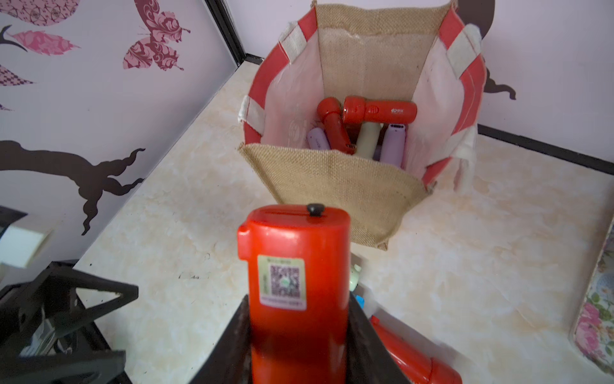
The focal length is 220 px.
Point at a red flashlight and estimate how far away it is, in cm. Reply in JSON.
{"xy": [295, 266], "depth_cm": 6.9}
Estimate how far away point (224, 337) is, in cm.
6.8
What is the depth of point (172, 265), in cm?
45.6
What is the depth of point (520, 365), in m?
0.29
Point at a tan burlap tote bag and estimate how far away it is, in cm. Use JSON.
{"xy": [332, 186], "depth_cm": 24.2}
